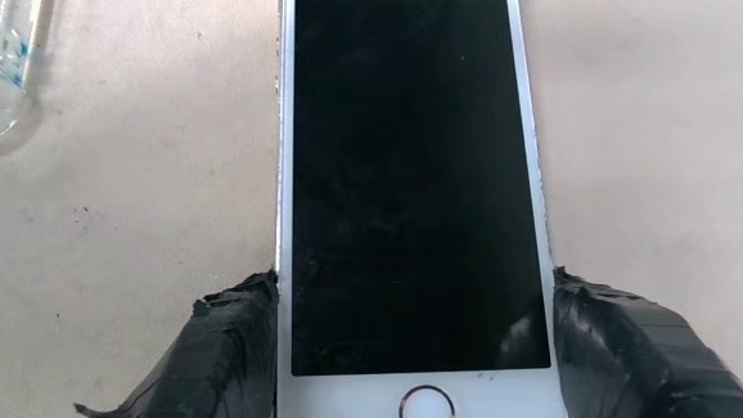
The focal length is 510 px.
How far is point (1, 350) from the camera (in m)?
0.103
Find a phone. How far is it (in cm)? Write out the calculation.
Pixel: (411, 196)
Edges: (278, 208), (544, 208)
Span in the image = 544 - 278 = 266 px
Real span ~ 5.6 cm
Depth = focal length * real span / span in the image = 510 * 5.6 / 266 = 10.7 cm
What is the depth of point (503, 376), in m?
0.098
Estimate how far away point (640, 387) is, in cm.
6.6
